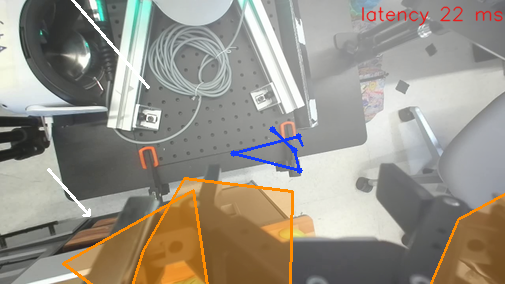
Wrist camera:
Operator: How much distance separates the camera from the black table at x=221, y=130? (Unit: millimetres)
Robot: 549 millimetres
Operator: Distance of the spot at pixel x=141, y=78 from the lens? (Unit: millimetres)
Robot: 511 millimetres
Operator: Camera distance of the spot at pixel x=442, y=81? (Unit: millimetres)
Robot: 1403 millimetres
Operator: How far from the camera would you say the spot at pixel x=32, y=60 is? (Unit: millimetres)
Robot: 382 millimetres
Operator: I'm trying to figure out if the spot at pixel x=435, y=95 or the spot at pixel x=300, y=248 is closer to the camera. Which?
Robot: the spot at pixel x=300, y=248
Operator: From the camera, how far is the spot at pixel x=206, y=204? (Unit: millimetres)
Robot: 113 millimetres
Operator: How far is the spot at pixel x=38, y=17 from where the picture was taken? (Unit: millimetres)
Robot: 398 millimetres
